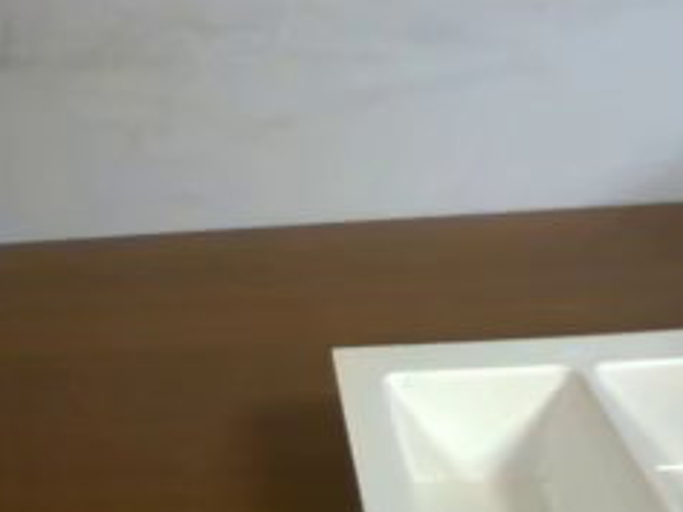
point column 580, row 253/point column 270, row 374 farther from lens - Point column 580, row 253
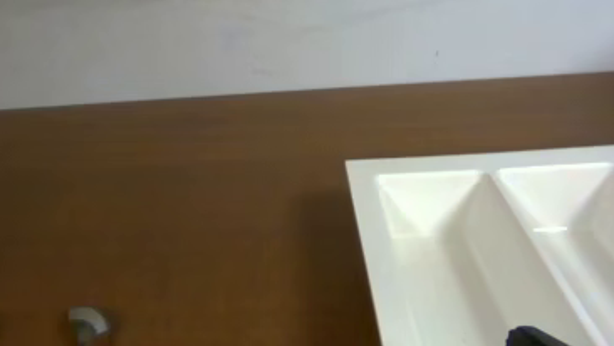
point column 187, row 296/point column 403, row 318 farther from lens - Point column 187, row 296
